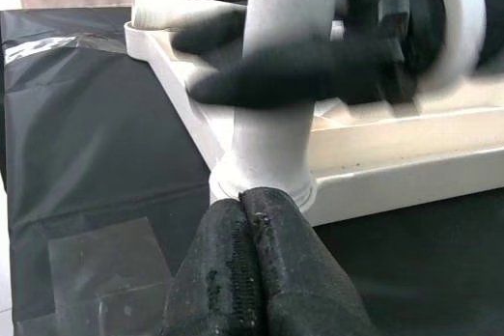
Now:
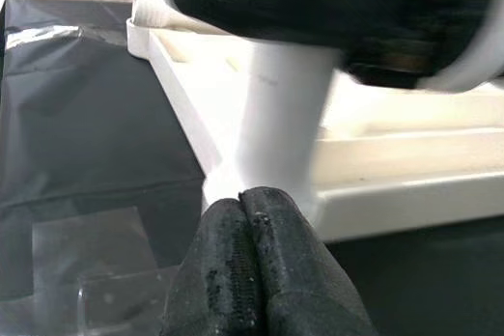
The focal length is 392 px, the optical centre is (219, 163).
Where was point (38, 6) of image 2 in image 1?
[33, 17]
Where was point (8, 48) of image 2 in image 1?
[7, 63]
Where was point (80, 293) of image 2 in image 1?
[100, 307]
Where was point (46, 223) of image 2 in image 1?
[61, 239]
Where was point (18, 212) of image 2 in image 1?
[33, 230]
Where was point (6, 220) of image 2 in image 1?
[22, 239]
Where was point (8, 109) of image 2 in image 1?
[13, 126]
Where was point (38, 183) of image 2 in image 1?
[49, 200]
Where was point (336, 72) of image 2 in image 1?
moved
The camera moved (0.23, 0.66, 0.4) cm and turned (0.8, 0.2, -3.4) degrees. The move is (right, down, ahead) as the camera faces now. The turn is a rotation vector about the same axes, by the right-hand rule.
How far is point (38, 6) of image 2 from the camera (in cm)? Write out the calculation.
Same point in image 1: (33, 17)
Lens distortion: small
With the camera's turn undone = (33, 17) rotated by (-0.8, -0.2, 3.4) degrees = (41, 12)
Disparity in y = 12 - 6 = 6 px, too small to triangulate
Estimated depth ≈ 49.7 cm
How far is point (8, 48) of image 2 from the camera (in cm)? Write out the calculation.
Same point in image 1: (7, 63)
Lens distortion: small
With the camera's turn undone = (7, 63) rotated by (-0.8, -0.2, 3.4) degrees = (12, 56)
Disparity in y = 56 - 48 = 8 px, too small to triangulate
Estimated depth ≈ 36.4 cm
